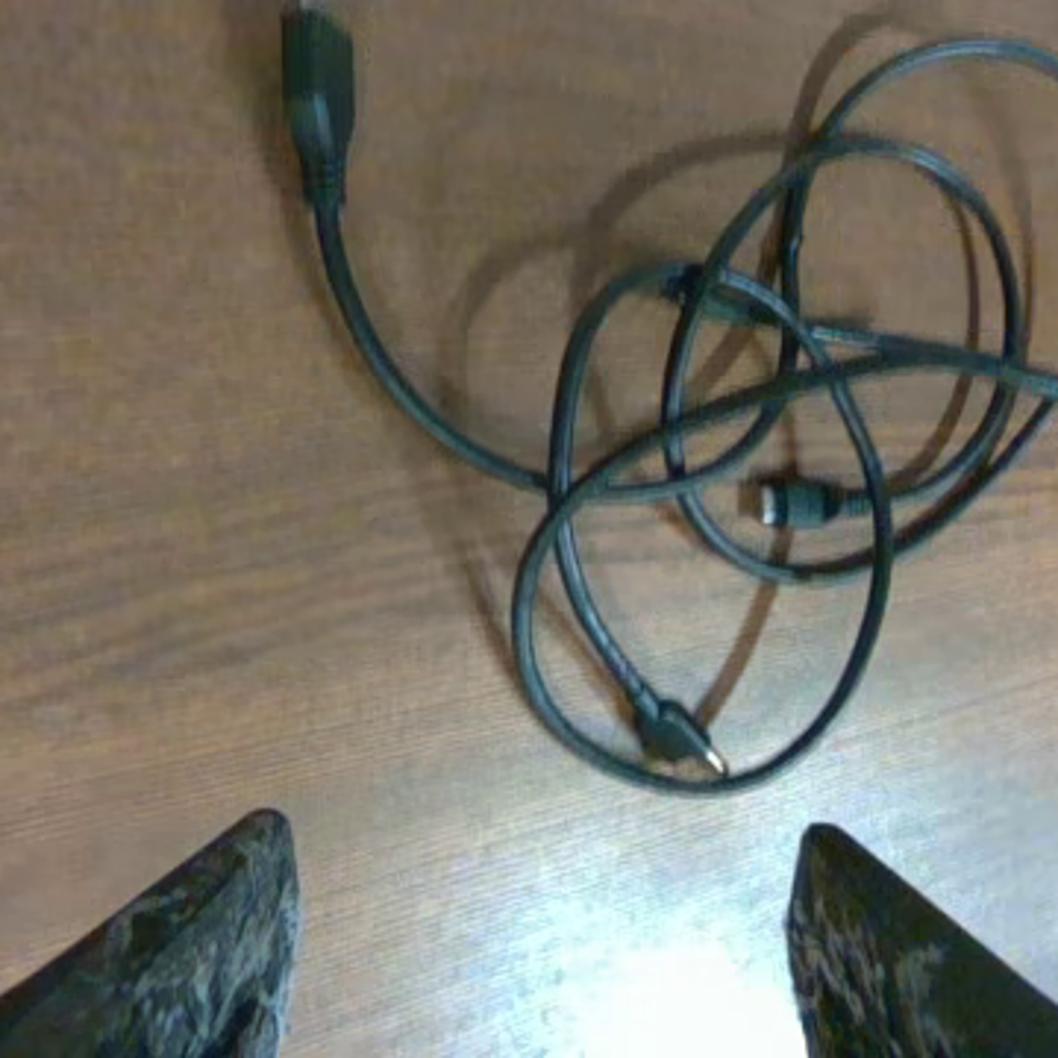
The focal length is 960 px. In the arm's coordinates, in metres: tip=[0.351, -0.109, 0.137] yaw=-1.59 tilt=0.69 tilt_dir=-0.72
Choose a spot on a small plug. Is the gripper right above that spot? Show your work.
Small plug: pixel (315, 45)
Spot straight below the gripper: (260, 700)
Gap right in the picture ≈ 0.005 m
Gap up in the picture ≈ 0.154 m
Picture right, in the arm's axes = (cos(yaw), sin(yaw)) = (cos(-1.59), sin(-1.59)) = (-0.019, -1.000)
Picture up, in the arm's axes = (-sin(yaw), cos(yaw)) = (1.000, -0.019)
Move = gap right × picture right + gap up × picture up = 0.005 × (-0.019, -1.000) + 0.154 × (1.000, -0.019) = (0.154, -0.008) m
Goal = tip + move = (0.351, -0.109) + (0.154, -0.008) = (0.505, -0.117) m
Distance to move = √(0.154² + (-0.008)²) = 0.154 m
Lined up (within 0.02 m)? 0.154 ≥ 0.02, so no
